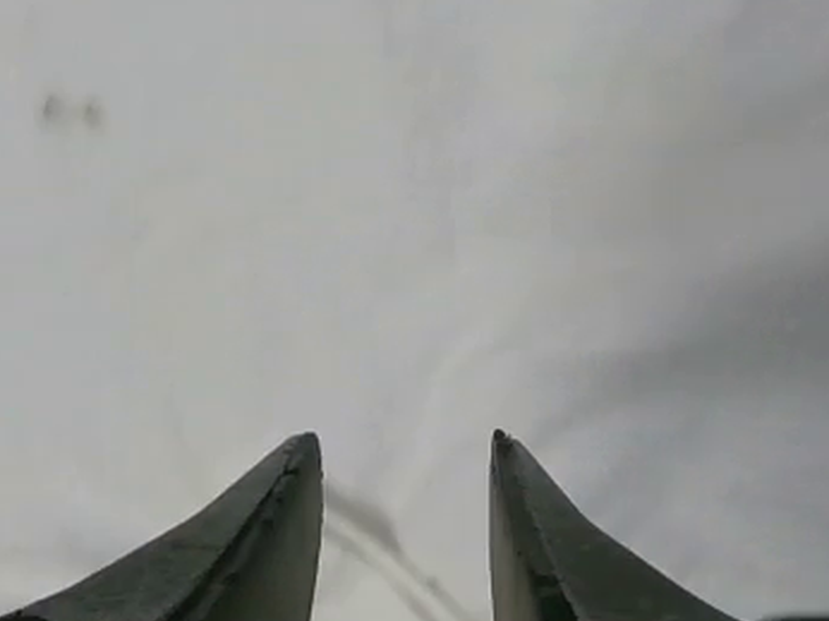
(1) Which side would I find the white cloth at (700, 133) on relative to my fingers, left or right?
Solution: Right!
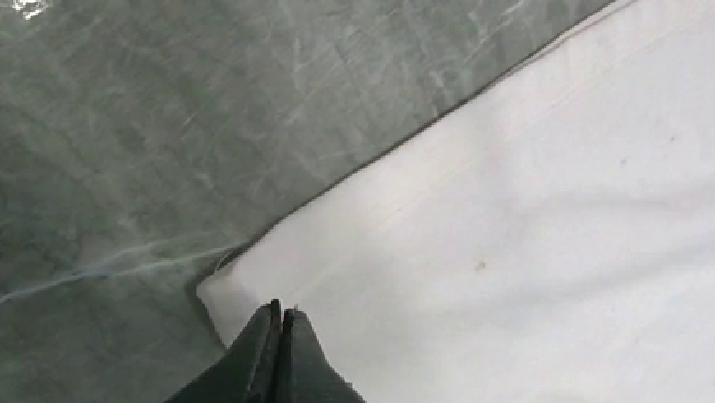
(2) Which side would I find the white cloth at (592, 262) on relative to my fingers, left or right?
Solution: Right!
